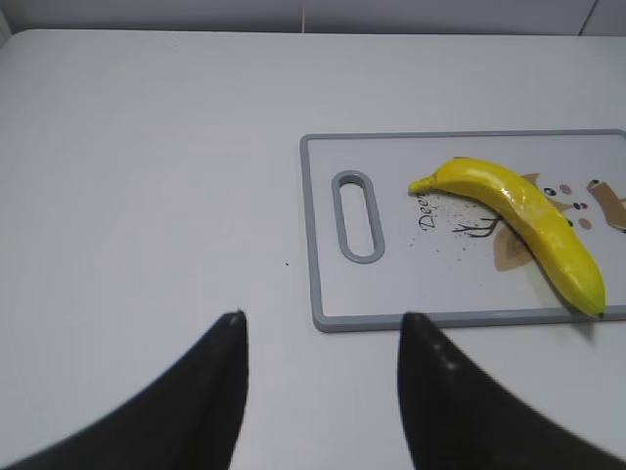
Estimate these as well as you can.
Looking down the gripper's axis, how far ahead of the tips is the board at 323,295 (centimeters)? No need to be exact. approx. 25 cm
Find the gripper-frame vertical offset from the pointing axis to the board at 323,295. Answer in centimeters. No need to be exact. 12 cm down
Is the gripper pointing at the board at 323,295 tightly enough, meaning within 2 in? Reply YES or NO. NO
